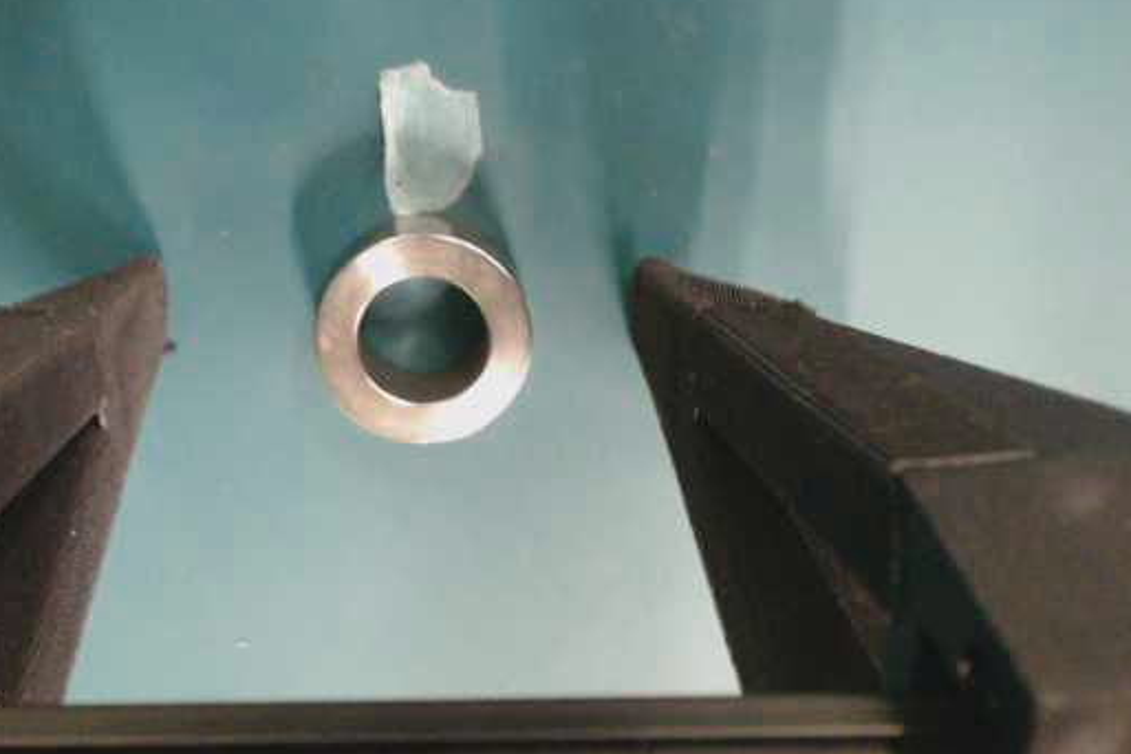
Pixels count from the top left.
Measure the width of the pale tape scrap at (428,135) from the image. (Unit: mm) 11mm
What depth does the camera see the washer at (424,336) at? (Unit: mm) 158mm
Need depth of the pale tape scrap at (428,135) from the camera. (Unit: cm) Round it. 15cm
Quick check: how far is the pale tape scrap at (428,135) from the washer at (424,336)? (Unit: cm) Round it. 2cm
